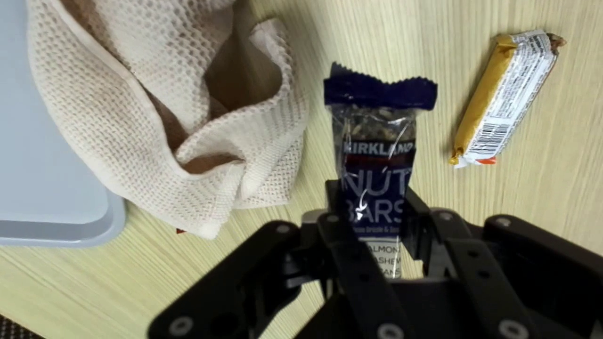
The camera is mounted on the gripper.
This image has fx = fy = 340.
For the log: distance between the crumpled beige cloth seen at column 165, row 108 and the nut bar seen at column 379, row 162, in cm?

Just about 18.2 cm.

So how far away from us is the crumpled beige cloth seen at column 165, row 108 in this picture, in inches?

I'd estimate 10.0 in.

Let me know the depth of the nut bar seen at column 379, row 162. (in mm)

The nut bar seen at column 379, row 162 sits about 137 mm away.

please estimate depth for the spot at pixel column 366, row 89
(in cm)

That's 13.4 cm.

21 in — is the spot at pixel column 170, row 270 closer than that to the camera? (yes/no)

Yes.

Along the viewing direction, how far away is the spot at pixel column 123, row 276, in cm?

Around 41.8 cm.

